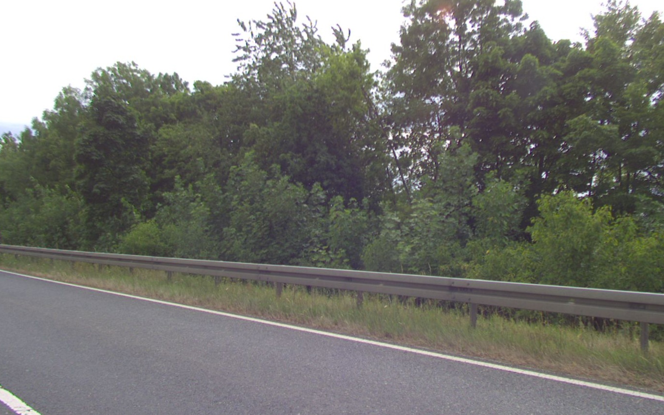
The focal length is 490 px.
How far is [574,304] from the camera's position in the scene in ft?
17.7

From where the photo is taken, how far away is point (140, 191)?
1895cm

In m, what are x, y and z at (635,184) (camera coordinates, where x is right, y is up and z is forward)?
(8.49, 0.63, 13.61)

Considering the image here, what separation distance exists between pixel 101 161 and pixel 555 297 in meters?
17.6

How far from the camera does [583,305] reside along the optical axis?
5.28 meters

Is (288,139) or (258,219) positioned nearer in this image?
(258,219)

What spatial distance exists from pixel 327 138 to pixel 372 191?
186 inches

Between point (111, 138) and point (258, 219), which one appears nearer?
point (258, 219)

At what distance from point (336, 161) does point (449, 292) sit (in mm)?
11669

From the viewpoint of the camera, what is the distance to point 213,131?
2291cm

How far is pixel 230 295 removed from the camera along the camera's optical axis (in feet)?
31.0

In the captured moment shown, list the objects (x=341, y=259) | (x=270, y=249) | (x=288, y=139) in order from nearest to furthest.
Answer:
(x=341, y=259), (x=270, y=249), (x=288, y=139)

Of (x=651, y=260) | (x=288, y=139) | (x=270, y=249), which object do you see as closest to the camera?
(x=651, y=260)

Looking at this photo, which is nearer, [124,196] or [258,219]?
[258,219]

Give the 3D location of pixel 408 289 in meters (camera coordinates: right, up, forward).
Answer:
(1.07, -1.11, 6.79)

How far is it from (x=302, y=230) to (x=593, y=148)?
8.03m

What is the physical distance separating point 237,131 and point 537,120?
1422cm

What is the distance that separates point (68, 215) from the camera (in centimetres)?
2114

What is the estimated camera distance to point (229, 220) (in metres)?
15.0

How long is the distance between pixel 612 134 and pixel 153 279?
11.7m

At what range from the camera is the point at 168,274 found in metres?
11.9

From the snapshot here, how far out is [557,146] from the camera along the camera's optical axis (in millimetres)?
13854

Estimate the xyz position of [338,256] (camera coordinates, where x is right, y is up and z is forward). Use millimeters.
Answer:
(141, -1111, 11242)
